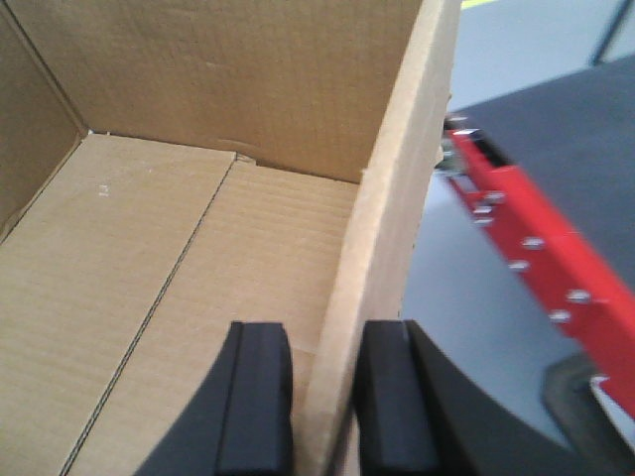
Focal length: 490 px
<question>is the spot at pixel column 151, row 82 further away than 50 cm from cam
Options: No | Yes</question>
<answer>No</answer>
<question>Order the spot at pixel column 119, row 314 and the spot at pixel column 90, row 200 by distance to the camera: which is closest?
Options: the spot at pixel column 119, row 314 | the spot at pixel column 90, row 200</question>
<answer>the spot at pixel column 119, row 314</answer>
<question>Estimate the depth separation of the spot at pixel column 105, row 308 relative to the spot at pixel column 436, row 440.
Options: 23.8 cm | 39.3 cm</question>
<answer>23.8 cm</answer>
